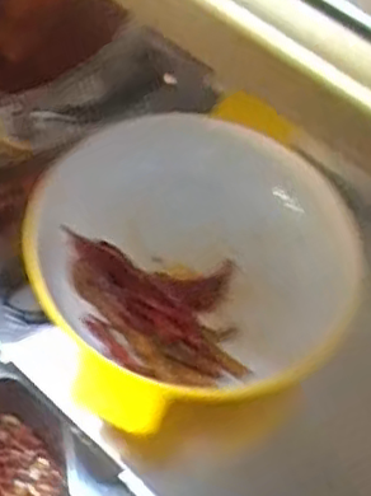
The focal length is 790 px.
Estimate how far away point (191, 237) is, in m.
0.500
